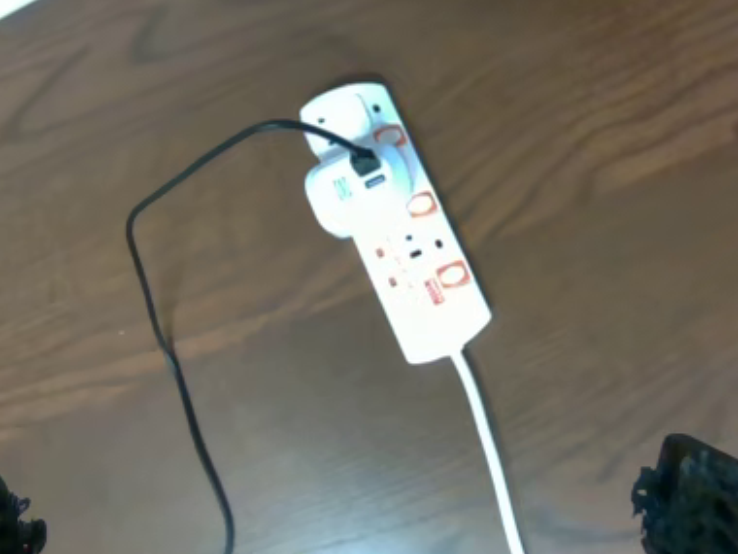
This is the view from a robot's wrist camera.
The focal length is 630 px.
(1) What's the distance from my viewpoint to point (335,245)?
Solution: 0.477 m.
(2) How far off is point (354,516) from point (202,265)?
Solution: 0.220 m.
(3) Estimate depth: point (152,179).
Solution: 0.500 m.
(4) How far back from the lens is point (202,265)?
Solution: 0.488 m.
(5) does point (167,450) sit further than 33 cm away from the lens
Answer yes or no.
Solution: Yes.
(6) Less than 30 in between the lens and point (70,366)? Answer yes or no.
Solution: Yes.
